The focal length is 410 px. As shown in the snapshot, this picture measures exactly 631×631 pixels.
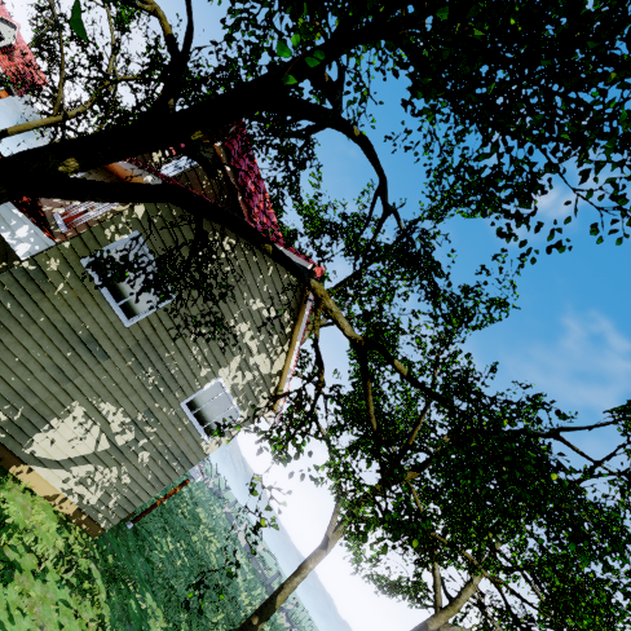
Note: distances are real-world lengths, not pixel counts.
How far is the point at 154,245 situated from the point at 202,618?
52.9 ft

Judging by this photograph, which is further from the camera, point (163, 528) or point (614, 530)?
point (163, 528)

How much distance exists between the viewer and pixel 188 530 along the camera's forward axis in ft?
82.0

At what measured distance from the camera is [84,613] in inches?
357

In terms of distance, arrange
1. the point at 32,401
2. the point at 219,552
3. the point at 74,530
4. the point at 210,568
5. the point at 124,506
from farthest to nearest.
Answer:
1. the point at 219,552
2. the point at 210,568
3. the point at 124,506
4. the point at 74,530
5. the point at 32,401

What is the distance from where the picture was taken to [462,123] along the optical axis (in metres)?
8.22

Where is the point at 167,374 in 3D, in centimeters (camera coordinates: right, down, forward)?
(-409, 159, 1104)

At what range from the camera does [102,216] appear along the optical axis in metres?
8.76

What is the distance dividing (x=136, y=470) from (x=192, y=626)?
742 cm

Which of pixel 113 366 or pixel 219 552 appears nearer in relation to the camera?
pixel 113 366

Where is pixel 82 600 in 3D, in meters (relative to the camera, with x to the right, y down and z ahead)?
(-5.41, 6.56, 9.27)

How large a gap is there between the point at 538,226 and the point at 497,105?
188 cm

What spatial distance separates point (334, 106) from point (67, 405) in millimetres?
9092

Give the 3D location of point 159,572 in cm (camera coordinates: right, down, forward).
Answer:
(-594, 966, 1540)

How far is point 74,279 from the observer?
28.4 ft

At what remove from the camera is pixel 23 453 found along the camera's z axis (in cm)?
952

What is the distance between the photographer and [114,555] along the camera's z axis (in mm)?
12370

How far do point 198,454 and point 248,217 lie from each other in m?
7.51

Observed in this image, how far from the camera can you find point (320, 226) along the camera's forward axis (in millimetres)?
38695

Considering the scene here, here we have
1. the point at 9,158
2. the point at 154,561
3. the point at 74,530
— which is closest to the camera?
the point at 9,158

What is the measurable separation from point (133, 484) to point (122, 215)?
25.9 feet

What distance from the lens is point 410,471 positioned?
24.2 meters

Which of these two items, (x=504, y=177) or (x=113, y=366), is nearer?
(x=504, y=177)
